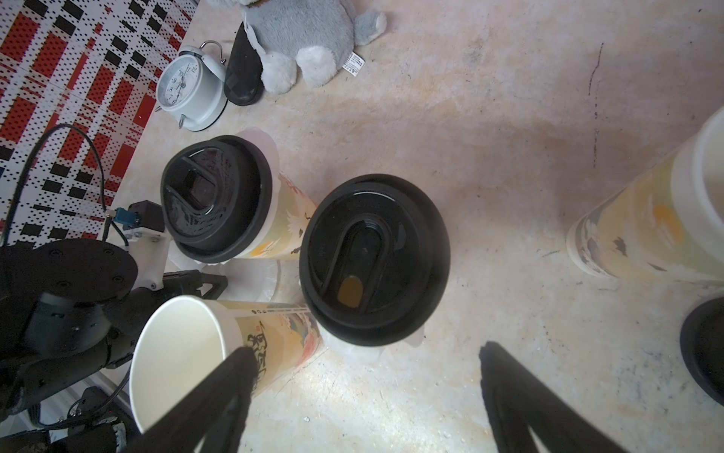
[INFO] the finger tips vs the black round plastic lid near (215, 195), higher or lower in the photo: Lower.
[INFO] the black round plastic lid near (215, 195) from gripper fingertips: 15 cm.
